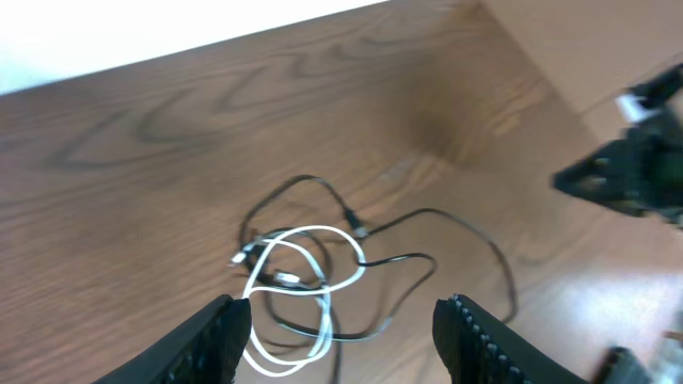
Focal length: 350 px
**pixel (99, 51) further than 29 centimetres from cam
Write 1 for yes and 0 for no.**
1

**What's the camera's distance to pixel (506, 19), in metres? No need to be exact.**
approximately 0.80 metres

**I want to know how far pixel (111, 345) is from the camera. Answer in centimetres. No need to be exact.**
approximately 34 centimetres

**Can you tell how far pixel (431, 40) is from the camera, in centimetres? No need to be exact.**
approximately 69 centimetres

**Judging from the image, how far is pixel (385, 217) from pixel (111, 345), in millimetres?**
approximately 354 millimetres

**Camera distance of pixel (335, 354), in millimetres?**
approximately 410 millimetres

